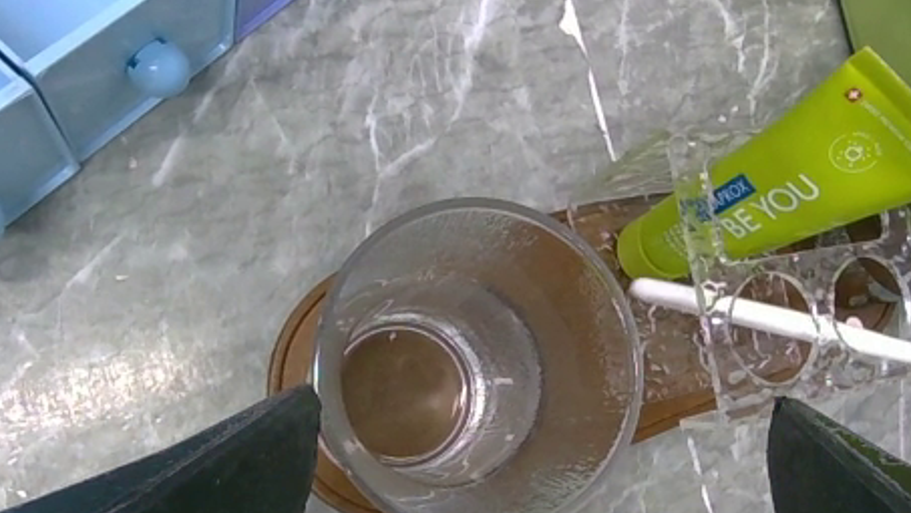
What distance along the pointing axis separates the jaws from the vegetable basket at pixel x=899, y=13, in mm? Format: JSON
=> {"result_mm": 288}
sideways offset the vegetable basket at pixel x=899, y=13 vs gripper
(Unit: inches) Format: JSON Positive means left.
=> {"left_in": -6.5}
